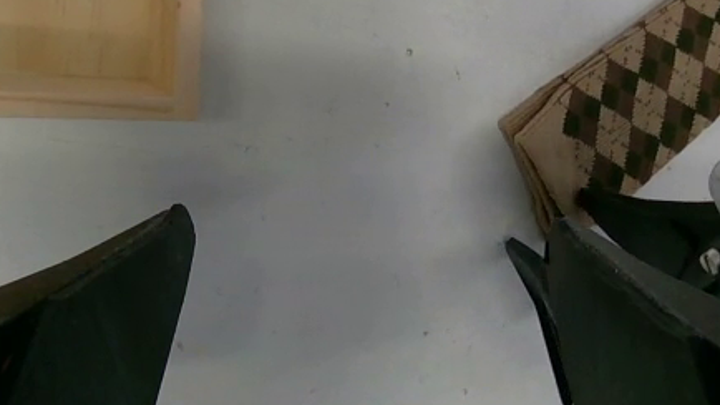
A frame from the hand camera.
jaw tips to the tan sock forward along the tool axis (centimetres) = 12.7
the tan sock left/right of gripper = right
